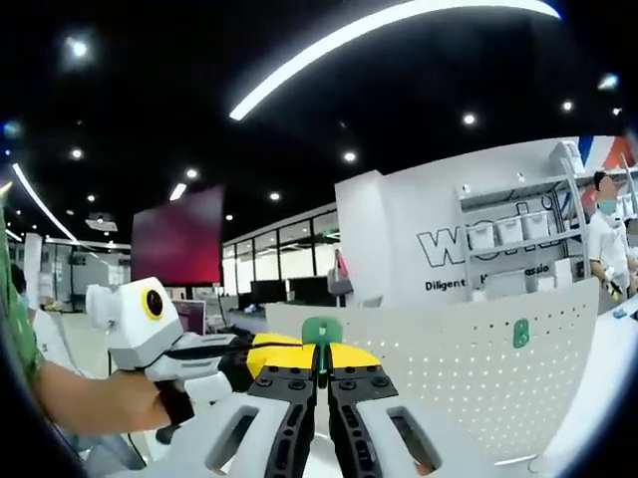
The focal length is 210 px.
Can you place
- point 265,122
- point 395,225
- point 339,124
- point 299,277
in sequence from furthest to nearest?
point 299,277
point 395,225
point 339,124
point 265,122

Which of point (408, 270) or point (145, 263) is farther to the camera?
point (408, 270)

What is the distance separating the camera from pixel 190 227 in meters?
0.65

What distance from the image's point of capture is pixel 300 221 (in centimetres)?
455.7

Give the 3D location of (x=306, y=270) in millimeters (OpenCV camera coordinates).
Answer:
(-322, 492, 4344)

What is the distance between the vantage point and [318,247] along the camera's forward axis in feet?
13.75

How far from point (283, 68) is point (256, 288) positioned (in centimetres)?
270.5

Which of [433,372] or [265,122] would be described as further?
[265,122]

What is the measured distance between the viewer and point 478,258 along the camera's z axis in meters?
2.01

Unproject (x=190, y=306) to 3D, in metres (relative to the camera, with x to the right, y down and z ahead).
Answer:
(-0.540, 0.246, 0.723)

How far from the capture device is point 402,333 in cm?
29.8

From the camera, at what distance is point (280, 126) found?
7.785 feet

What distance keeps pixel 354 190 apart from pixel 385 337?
2749 millimetres

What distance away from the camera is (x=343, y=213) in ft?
9.77

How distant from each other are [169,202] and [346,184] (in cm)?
259.0

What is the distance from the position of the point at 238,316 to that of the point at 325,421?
2.54 meters

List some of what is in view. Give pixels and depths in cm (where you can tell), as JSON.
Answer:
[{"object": "green sleeve", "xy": [18, 329]}, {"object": "white pegboard", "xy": [469, 368], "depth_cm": 21.9}, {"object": "green hook", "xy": [322, 333]}]

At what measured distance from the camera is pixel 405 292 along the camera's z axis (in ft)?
8.48
